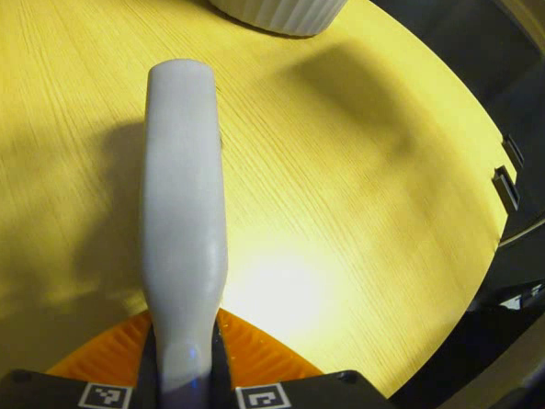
Verify: the point at 87,314 has smaller depth from the camera than the point at 367,349.
[A] No
[B] Yes

[B] Yes

Verify: the point at 54,222 has smaller depth from the camera than the point at 361,63.
[A] Yes
[B] No

[A] Yes

Verify: the point at 261,235 has smaller depth from the camera than the point at 136,300.
[A] Yes
[B] No

[B] No

How far back from the lens is the point at 355,360?
[A] 427 mm
[B] 211 mm

[B] 211 mm

